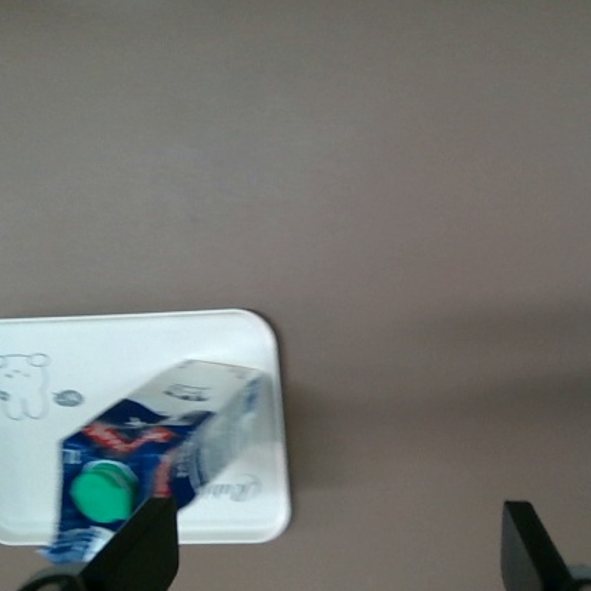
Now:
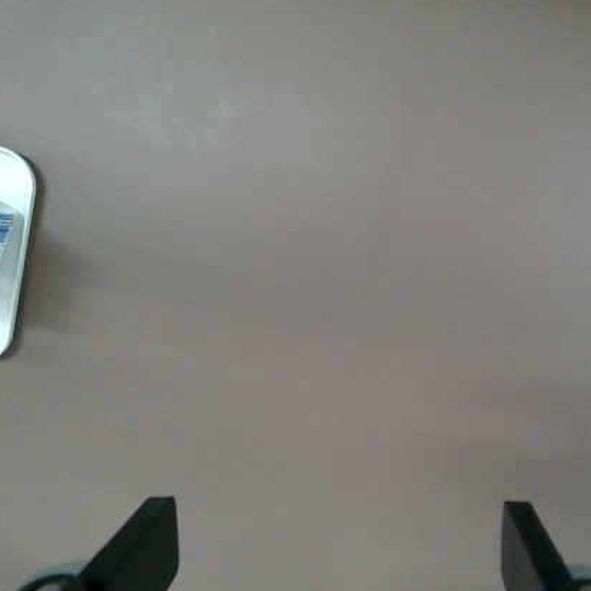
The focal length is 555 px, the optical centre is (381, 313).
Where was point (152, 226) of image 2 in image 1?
[408, 342]
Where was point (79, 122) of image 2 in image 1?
[300, 254]
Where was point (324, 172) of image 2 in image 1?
[590, 223]
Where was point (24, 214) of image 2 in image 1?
[270, 372]
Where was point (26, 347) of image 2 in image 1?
[303, 512]
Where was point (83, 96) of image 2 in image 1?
[298, 225]
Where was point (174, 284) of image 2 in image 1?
[450, 398]
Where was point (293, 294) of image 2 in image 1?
[588, 370]
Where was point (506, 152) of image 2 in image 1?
out of view
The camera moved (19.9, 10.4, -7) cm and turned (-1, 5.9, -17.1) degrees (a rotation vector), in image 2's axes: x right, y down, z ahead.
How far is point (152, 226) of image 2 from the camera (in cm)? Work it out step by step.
In image 1: (408, 342)
Lens distortion: small
Corrected for the turn = (408, 342) rotated by (1, -5.9, 17.1) degrees = (343, 331)
Disparity in x = 343 − 152 = 191 px
Pixels from centre = 343 − 381 = -38 px
Depth = (focal length × move right − pixels from centre × move ahead) ÷ disparity = (555 × 19.9 − (-38) × (-7)) ÷ 191 = (11044.5 − 266) ÷ 191 = 10778.5 ÷ 191 = 56.4 cm
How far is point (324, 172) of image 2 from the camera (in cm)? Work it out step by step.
In image 1: (590, 223)
Lens distortion: small
Corrected for the turn = (590, 223) rotated by (1, -5.9, 17.1) degrees = (546, 272)
Disparity in x = 546 − 324 = 222 px
Pixels from centre = 546 − 381 = 165 px
Depth = (focal length × move right − pixels from centre × move ahead) ÷ disparity = (555 × 19.9 − 165 × (-7)) ÷ 222 = (11044.5 − (-1155)) ÷ 222 = 12199.5 ÷ 222 = 55.0 cm
